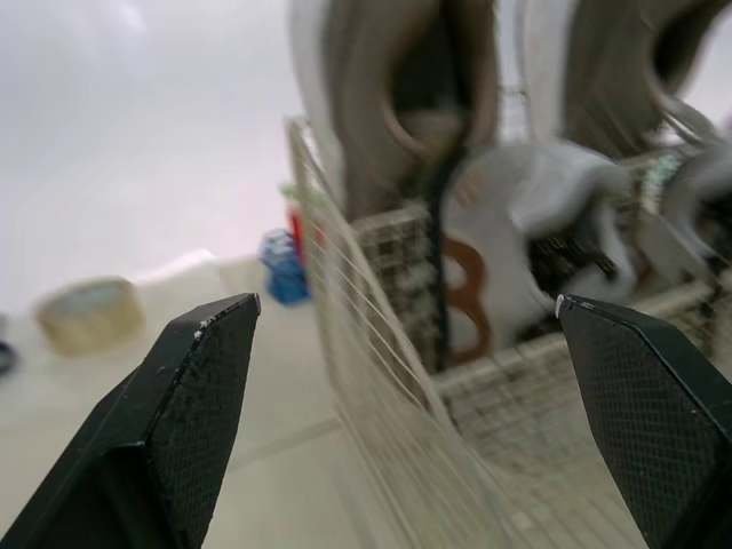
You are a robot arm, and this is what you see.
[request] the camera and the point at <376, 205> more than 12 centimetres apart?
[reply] Yes.
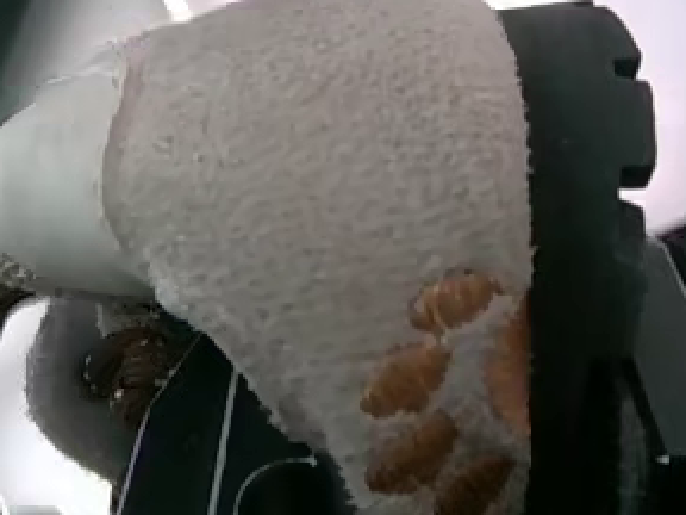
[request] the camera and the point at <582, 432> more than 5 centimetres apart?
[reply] Yes.
